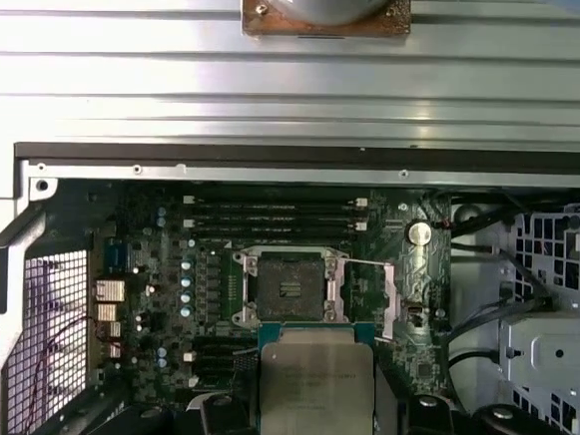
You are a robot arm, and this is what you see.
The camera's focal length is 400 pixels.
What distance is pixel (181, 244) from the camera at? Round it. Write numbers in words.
fourteen inches
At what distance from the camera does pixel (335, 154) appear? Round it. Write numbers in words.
eight inches
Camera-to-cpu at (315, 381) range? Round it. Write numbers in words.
six inches
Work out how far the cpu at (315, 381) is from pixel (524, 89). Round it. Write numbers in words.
fourteen inches
